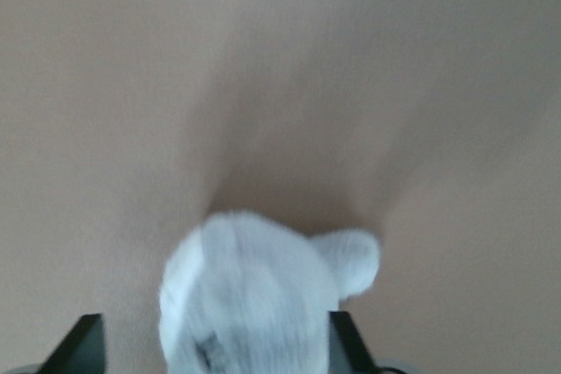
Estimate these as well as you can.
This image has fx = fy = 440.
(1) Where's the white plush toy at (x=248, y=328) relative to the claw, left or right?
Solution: Right.
